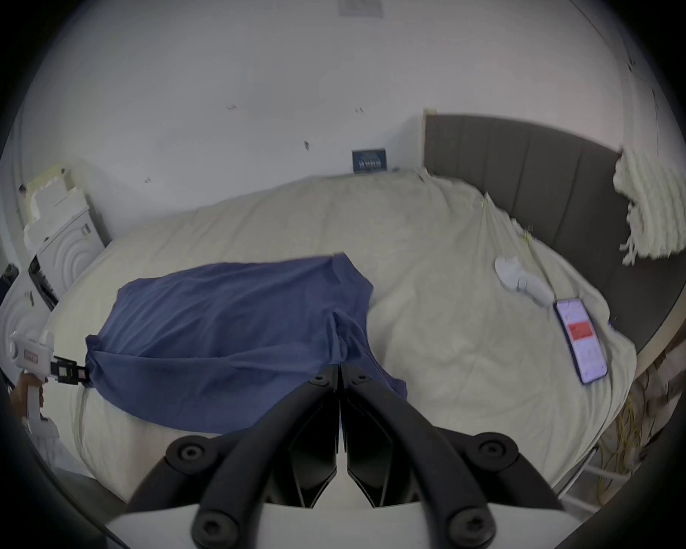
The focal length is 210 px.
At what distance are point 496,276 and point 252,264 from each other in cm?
47.3

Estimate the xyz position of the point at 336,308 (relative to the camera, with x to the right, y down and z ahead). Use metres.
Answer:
(-0.009, 0.049, 0.304)

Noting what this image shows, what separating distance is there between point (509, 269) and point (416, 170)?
2.477 ft

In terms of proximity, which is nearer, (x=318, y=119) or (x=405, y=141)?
(x=318, y=119)

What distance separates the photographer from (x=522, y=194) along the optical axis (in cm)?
38.8

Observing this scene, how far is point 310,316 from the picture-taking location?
0.989 ft

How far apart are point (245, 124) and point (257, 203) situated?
47.8 cm

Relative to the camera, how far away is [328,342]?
0.268 meters

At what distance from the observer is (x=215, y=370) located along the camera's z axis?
0.237m

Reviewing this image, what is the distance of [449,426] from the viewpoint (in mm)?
174

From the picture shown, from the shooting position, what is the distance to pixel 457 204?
0.539 metres

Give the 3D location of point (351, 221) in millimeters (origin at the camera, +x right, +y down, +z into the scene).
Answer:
(21, -134, 524)

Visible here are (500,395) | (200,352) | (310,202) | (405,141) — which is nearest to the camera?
(500,395)

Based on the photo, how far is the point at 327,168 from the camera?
3.286 feet

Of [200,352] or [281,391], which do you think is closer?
[281,391]

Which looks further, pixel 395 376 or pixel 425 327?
pixel 425 327

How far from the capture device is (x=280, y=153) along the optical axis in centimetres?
91.8

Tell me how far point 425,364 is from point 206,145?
125.5 centimetres

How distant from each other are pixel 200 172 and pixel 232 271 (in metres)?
0.910

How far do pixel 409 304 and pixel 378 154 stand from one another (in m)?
0.954

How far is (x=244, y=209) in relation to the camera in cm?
72.5

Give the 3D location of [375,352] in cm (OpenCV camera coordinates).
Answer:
(4.2, 10.1, 26.0)

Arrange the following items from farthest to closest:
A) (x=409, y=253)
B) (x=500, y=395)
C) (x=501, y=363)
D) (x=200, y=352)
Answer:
(x=409, y=253)
(x=200, y=352)
(x=501, y=363)
(x=500, y=395)
